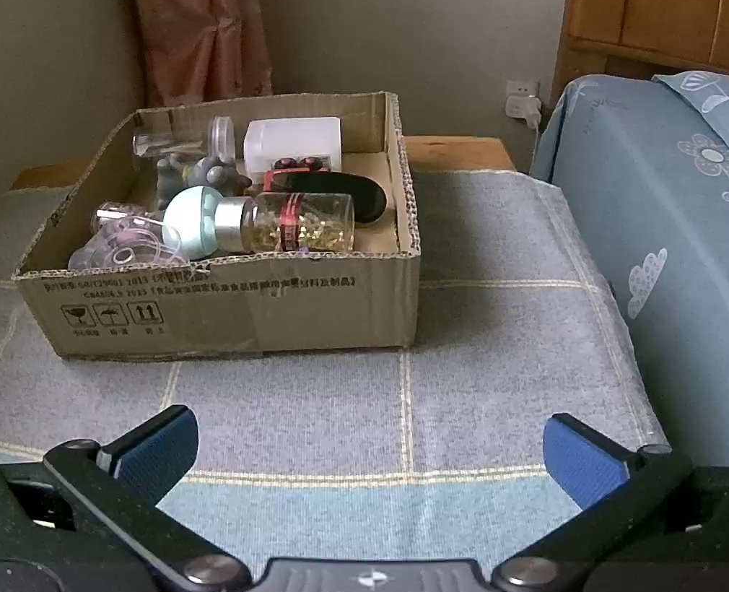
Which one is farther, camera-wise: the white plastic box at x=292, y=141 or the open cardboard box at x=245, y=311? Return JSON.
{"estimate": "white plastic box"}

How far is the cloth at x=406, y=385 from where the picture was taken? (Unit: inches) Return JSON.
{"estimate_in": 12.7}

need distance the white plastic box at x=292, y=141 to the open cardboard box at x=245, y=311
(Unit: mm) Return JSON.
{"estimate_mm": 193}

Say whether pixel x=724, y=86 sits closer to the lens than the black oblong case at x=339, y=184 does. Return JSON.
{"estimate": false}

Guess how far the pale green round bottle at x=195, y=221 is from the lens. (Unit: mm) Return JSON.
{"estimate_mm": 371}

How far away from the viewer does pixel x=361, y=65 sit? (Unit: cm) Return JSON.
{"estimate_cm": 124.0}

